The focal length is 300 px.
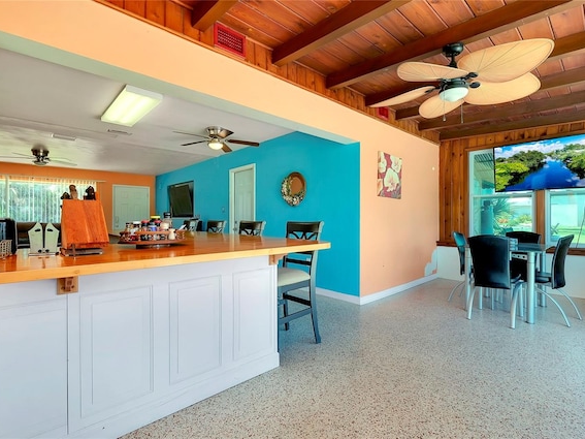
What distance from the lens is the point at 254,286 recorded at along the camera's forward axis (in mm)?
2056

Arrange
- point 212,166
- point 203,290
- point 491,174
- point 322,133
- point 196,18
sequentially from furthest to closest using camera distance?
point 212,166
point 491,174
point 322,133
point 196,18
point 203,290

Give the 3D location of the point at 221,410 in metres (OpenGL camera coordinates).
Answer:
(-0.40, -1.06, -1.67)

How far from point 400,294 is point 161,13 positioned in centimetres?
409

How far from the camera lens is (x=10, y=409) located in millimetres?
1217

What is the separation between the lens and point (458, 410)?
1.68m

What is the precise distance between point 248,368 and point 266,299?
46 cm

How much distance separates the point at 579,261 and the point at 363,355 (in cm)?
384

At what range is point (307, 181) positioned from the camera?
4.36 metres

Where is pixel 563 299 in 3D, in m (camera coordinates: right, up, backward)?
(3.64, -1.07, -4.04)

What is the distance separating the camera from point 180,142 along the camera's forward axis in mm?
4978

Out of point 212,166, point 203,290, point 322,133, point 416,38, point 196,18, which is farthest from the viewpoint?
point 212,166

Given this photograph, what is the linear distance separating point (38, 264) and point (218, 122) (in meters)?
3.20

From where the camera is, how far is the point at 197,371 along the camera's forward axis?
1.77 m

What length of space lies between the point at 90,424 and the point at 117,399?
130 mm

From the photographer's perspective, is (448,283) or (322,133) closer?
(322,133)

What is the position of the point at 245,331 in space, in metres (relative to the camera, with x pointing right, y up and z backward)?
(-0.32, -0.74, -2.01)

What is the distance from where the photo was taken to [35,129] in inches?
165

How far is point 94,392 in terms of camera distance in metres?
1.41

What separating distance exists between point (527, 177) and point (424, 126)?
1.65 m

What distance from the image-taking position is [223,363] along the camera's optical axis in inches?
74.3

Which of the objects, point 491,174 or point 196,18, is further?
point 491,174

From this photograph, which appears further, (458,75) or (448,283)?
(448,283)
